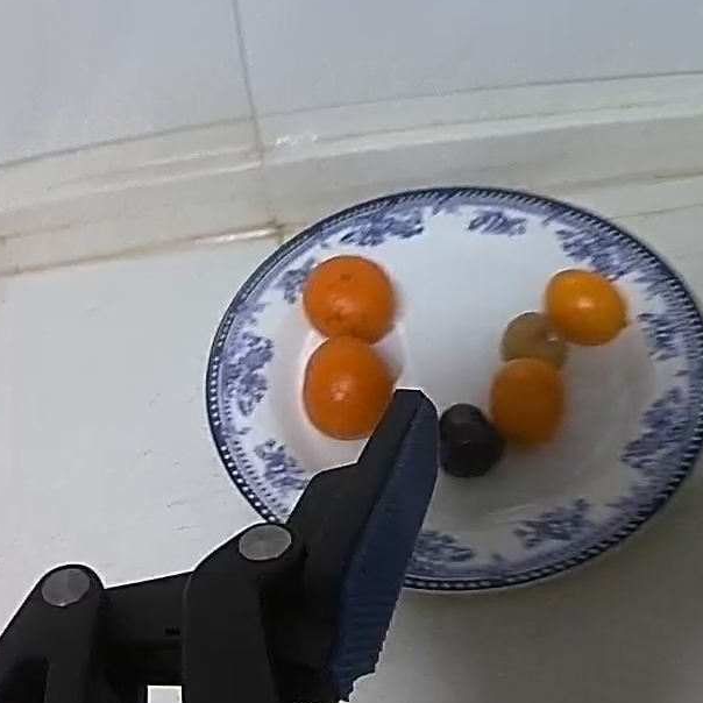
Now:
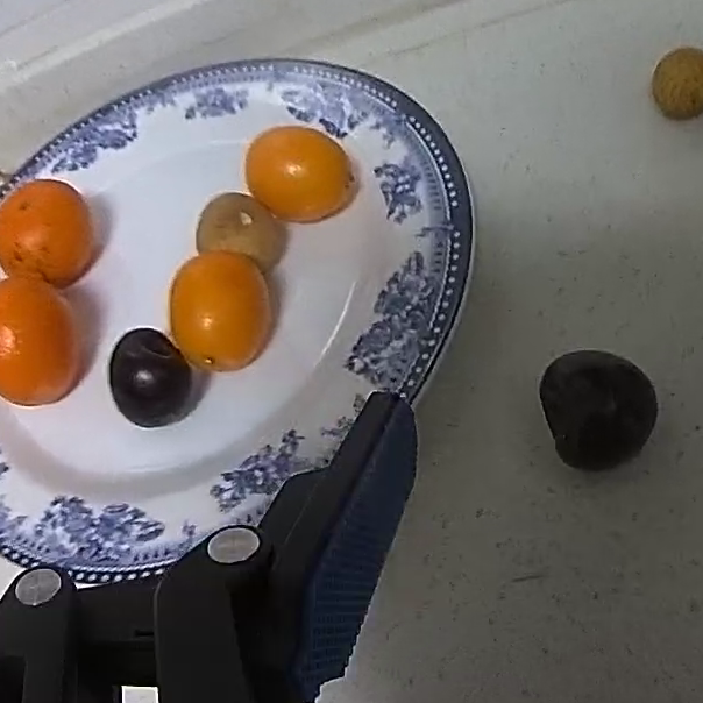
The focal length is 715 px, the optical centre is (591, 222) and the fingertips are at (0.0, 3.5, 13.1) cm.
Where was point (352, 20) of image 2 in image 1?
[605, 175]
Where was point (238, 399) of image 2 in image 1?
[528, 468]
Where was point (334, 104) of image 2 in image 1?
[603, 252]
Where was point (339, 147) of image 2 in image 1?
[612, 291]
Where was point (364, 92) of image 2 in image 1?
[625, 247]
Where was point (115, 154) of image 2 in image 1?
[402, 242]
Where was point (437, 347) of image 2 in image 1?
[693, 459]
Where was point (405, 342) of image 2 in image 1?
[669, 451]
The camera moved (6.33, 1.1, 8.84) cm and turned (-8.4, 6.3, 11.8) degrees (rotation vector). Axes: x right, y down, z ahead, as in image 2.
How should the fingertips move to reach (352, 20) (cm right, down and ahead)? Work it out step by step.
Same point in image 1: (605, 175)
Lens distortion: too large to triangulate
Estimated depth ≈ 30.8 cm
Right of the camera ≈ -11.1 cm
Down from the camera ≈ -9.4 cm
Offset = (right, down, depth) - fingertips = (-11.1, -9.4, 30.8) - (0.0, 3.5, 13.1) = (-11.1, -12.9, 17.7) cm
Is that point where the fingertips would close? no
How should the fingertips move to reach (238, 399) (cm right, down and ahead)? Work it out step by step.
Same point in image 1: (528, 468)
Lens distortion: too large to triangulate
Estimated depth ≈ 18.0 cm
Right of the camera ≈ -10.0 cm
Down from the camera ≈ 5.0 cm
Offset = (right, down, depth) - fingertips = (-10.0, 5.0, 18.0) - (0.0, 3.5, 13.1) = (-10.0, 1.5, 4.9) cm
Is that point where the fingertips would close? no
